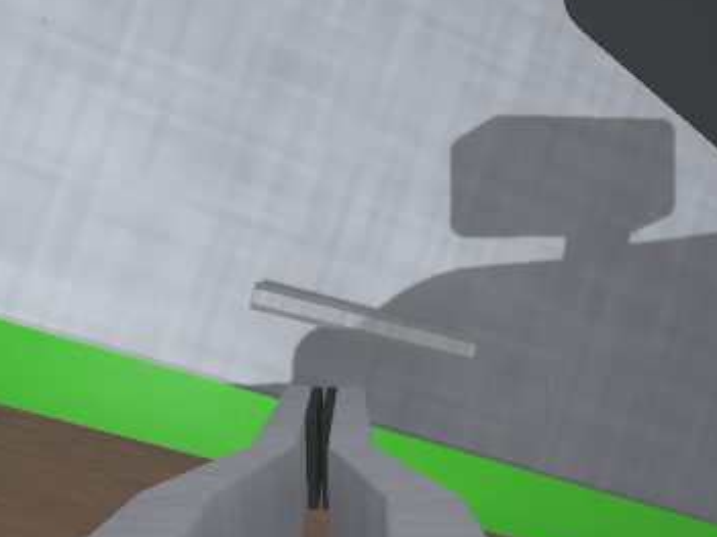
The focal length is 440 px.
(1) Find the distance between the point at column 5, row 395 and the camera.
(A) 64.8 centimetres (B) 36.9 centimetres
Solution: (A) 64.8 centimetres
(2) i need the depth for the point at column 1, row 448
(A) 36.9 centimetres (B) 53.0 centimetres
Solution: (B) 53.0 centimetres
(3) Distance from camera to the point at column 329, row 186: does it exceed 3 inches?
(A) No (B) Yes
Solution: (B) Yes
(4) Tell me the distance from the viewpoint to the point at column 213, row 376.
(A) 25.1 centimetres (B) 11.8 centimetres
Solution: (B) 11.8 centimetres
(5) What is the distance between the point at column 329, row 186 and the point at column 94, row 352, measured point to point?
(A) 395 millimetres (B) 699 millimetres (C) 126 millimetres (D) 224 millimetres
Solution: (B) 699 millimetres
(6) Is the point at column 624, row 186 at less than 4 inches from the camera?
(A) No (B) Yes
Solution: (A) No
